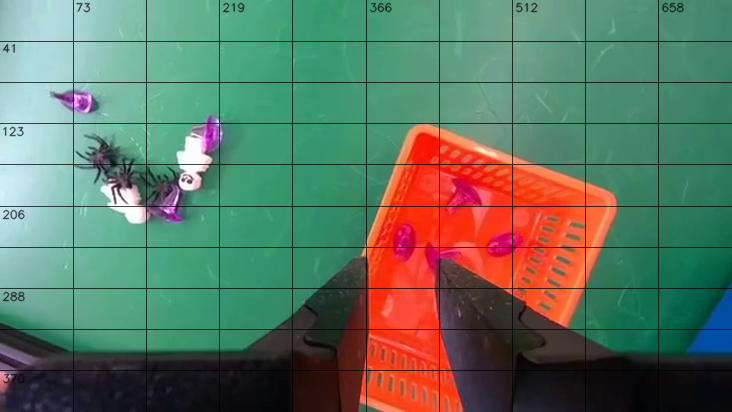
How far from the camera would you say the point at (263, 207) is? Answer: 0.257 m.
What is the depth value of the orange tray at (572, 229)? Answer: 0.208 m.
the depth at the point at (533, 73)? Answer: 0.239 m.
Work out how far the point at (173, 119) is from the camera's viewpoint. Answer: 0.256 m.
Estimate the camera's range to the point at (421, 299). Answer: 0.251 m.
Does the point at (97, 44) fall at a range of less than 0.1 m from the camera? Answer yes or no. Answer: No.
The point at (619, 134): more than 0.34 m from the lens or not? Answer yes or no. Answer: No.
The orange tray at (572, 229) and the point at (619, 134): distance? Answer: 0.082 m.
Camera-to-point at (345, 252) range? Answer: 0.256 m.
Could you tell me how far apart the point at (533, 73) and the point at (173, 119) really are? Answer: 0.245 m.
